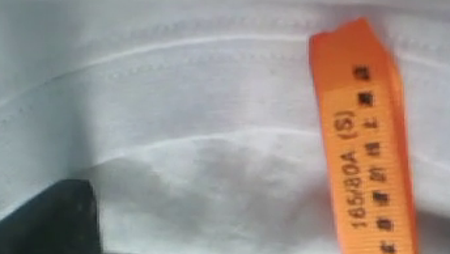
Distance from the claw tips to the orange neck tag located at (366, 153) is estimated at 2.2 cm.
